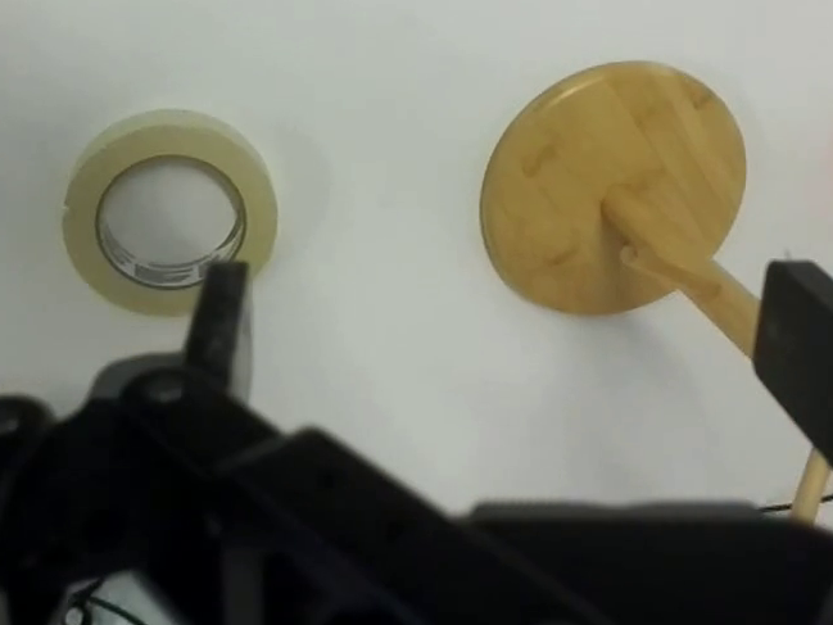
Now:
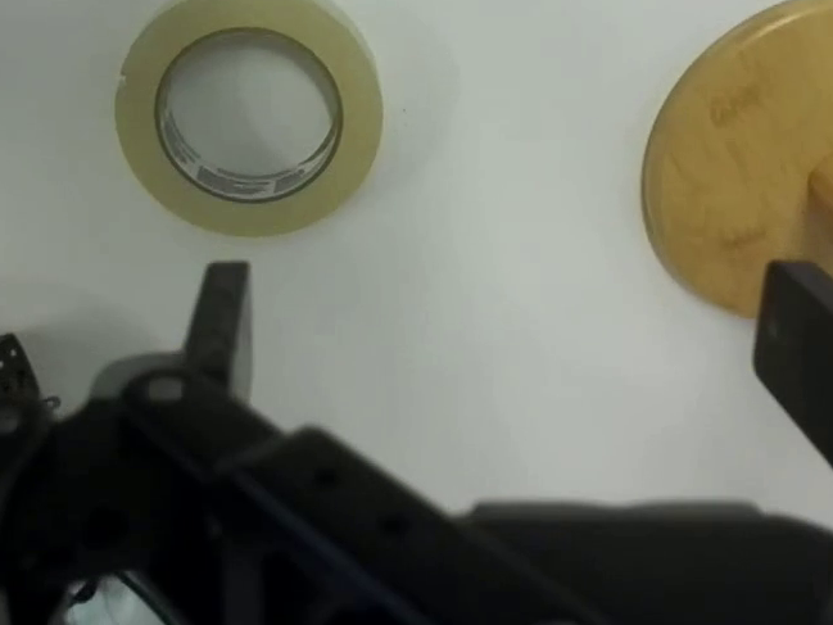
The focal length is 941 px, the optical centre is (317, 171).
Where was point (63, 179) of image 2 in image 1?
[22, 290]
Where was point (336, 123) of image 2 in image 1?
[241, 216]
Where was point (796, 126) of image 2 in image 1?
[585, 170]
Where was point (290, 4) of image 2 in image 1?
[194, 135]
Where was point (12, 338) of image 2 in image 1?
out of view
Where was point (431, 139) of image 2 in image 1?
[316, 216]
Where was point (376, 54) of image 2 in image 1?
[264, 158]
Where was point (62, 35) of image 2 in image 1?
[9, 178]
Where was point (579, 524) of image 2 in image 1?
on the gripper
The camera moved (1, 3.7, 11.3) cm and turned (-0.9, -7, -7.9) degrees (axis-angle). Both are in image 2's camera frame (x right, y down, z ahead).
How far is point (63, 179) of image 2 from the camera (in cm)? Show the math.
Match in image 1: (22, 290)
Lens distortion: small
Corrected for the turn = (22, 290) rotated by (0.9, 7, 7.9) degrees = (132, 239)
Disparity in x = 132 - 63 = 69 px
Pixels from centre = 132 - 317 = -185 px
Depth = (focal length × move right - pixels from centre × move ahead) / disparity = (941 × 1 - (-185) × 11.3) / 69 = (941 - (-2090.5)) / 69 = 3031.5 / 69 = 43.9 cm
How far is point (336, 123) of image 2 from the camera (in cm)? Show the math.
Match in image 1: (241, 216)
Lens distortion: small
Corrected for the turn = (241, 216) rotated by (0.9, 7, 7.9) degrees = (351, 198)
Disparity in y = 198 - 123 = 75 px
Pixels from centre = 198 - 171 = 27 px
Depth = (focal length × move down - pixels from centre × move ahead) / disparity = (941 × 3.7 - 27 × 11.3) / 75 = (3481.7 - 305.1) / 75 = 3176.6 / 75 = 42.4 cm
